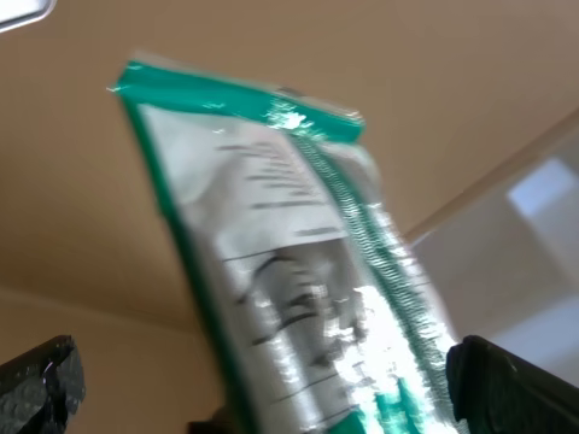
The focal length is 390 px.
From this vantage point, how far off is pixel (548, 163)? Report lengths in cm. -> Estimated at 66.8 centimeters.
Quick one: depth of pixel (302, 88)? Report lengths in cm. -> It's 53.1 centimeters away.
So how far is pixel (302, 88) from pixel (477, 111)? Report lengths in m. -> Straight line: 0.256 meters.
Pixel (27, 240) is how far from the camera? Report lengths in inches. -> That's 29.1 inches.
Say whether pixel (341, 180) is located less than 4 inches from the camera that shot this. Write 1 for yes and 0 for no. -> 0
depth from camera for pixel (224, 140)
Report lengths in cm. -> Its depth is about 13.9 centimeters.
